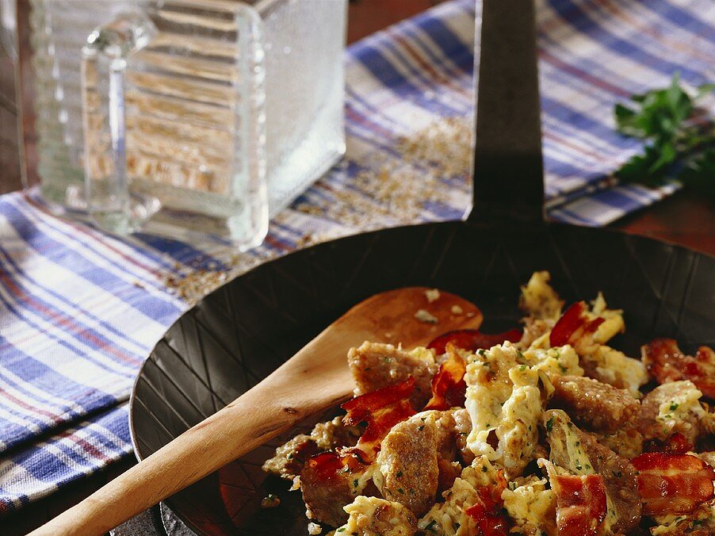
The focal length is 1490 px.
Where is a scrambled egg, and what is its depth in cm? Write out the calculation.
Location: (502, 407)
Opposite edges: (497, 346), (509, 477)
Apparent span = sqrt((509 - 497)**2 + (477 - 346)**2) = 132 px
True span ~ 4.4 cm
Distance = focal length * true span / apparent span = 1490 * 4.4 / 132 = 49.7 cm
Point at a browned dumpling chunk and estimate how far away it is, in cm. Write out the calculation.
Location: (594, 402)
Opposite edges: (551, 382), (636, 417)
Apparent span = sqrt((636 - 551)**2 + (417 - 382)**2) = 92 px
True span ~ 3.2 cm
Distance = focal length * true span / apparent span = 1490 * 3.2 / 92 = 51.8 cm
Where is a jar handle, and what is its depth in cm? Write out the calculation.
Location: (111, 123)
Opposite edges: (111, 231), (118, 15)
Apparent span = sqrt((118 - 111)**2 + (231 - 15)**2) = 216 px
True span ~ 9.6 cm
Distance = focal length * true span / apparent span = 1490 * 9.6 / 216 = 66.2 cm
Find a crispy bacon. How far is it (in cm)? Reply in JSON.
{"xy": [495, 526], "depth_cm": 47.9}
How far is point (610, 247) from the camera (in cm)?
62.7
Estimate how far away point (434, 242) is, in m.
0.634
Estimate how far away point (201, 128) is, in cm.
66.6
